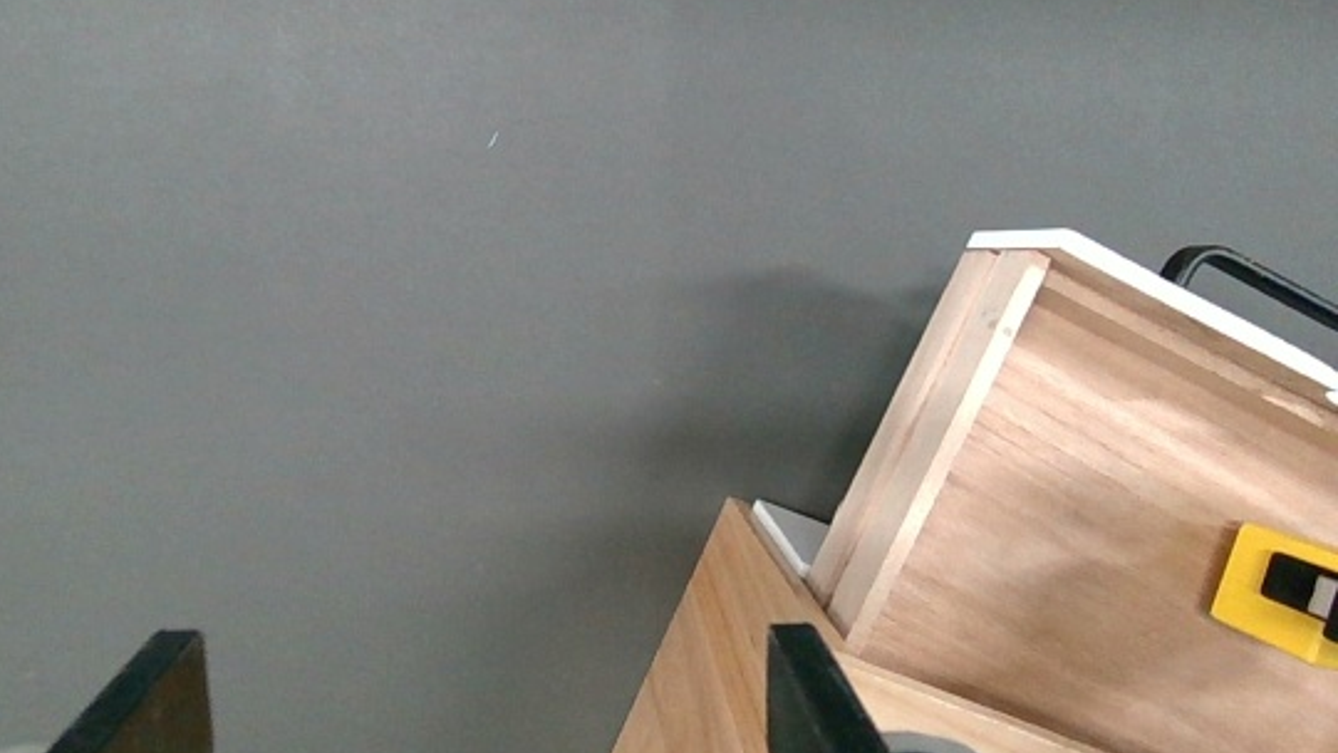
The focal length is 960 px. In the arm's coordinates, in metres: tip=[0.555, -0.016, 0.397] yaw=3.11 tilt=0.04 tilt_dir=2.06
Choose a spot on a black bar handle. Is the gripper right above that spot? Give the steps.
Black bar handle: at (1185, 261)
Where the gripper would land: (524, 353)
Offset right in the image ≈ 0.296 m
Offset up in the image ≈ 0.055 m
Image right, in the arm's axes = (cos(yaw), sin(yaw)) = (cos(3.11), sin(3.11)) = (-1.000, 0.032)
Image up, in the arm's axes = (-sin(yaw), cos(yaw)) = (-0.032, -1.000)
Move = offset right × image right + offset up × image up = 0.296 × (-1.000, 0.032) + 0.055 × (-0.032, -1.000) = (-0.298, -0.046) m
New position = tip + move = (0.555, -0.016) + (-0.298, -0.046) = (0.257, -0.062) m
Distance to move = √((-0.298)² + (-0.046)²) = 0.302 m
Lined up (within 0.02 m)? 0.302 ≥ 0.02, so no
